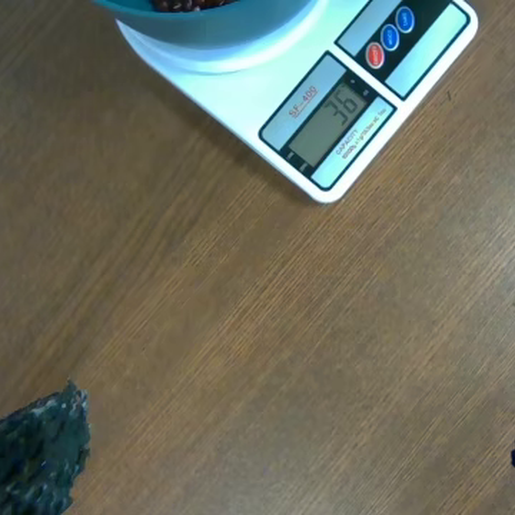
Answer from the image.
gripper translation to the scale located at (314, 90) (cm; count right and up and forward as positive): (0, 4, 23)
